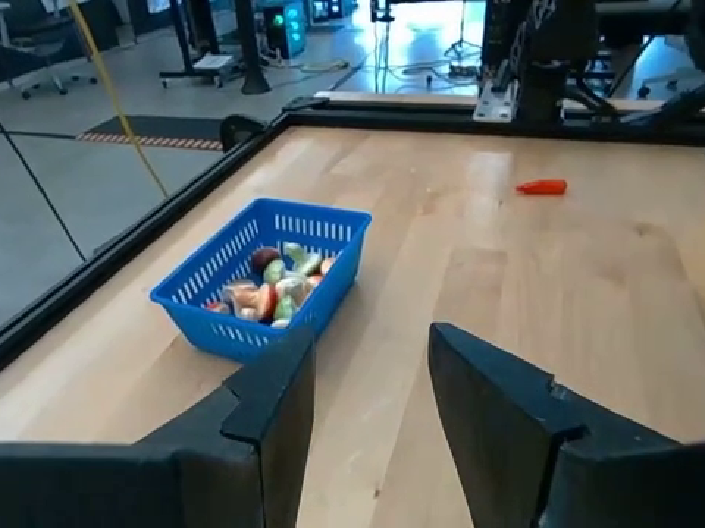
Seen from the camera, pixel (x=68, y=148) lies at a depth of 308 centimetres.
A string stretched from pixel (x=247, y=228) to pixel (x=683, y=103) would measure 55 centimetres.
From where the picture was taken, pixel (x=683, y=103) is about 59 centimetres away.
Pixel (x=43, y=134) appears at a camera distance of 336 centimetres.
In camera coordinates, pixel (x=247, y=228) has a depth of 42 centimetres.
